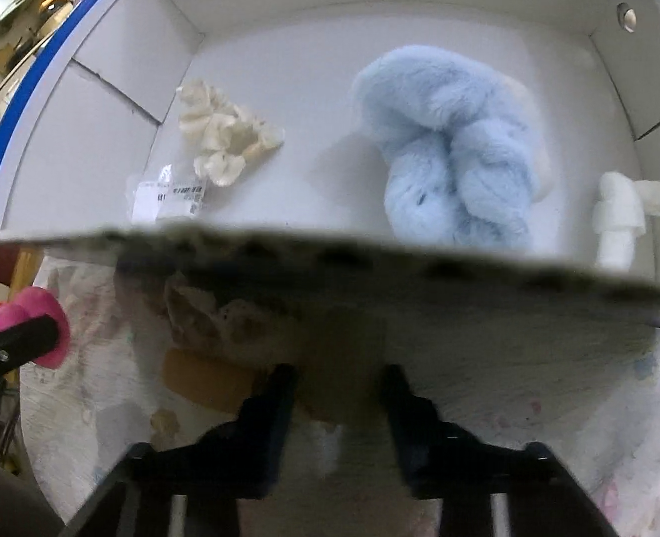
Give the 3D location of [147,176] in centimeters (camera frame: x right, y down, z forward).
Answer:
(-12.0, -6.3, 17.1)

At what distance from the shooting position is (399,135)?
0.10m

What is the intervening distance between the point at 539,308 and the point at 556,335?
0.046ft

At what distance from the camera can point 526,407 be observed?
0.296 ft

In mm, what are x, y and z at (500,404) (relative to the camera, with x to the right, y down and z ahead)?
(64, 50, 93)

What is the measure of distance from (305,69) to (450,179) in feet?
0.40

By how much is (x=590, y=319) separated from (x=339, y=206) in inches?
4.72

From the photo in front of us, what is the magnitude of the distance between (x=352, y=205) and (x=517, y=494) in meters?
0.12

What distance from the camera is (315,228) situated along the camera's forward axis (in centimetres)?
12.9

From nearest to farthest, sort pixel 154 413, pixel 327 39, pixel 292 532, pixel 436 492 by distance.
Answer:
pixel 436 492 → pixel 292 532 → pixel 154 413 → pixel 327 39

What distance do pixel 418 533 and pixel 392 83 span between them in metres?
0.16

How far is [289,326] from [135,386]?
0.10 m

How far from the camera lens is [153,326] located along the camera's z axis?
136mm

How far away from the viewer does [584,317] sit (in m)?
0.09

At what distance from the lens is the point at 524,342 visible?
9.9 cm

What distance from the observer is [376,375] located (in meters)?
0.11

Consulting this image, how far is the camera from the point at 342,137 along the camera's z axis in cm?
13.7

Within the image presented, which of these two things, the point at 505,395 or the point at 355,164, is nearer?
the point at 505,395

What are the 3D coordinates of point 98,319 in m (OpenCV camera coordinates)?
(-0.143, 0.028, 0.148)

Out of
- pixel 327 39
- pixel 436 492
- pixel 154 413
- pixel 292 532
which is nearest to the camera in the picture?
pixel 436 492

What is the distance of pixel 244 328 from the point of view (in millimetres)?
113

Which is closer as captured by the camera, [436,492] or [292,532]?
[436,492]

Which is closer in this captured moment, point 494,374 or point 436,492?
point 436,492
